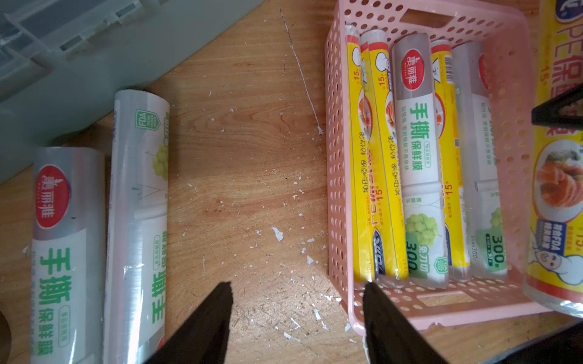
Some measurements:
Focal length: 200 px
the silver roll at (68, 251) z distance from camera - 183 mm
the silver roll at (68, 251) horizontal offset from tool tip - 203 mm left
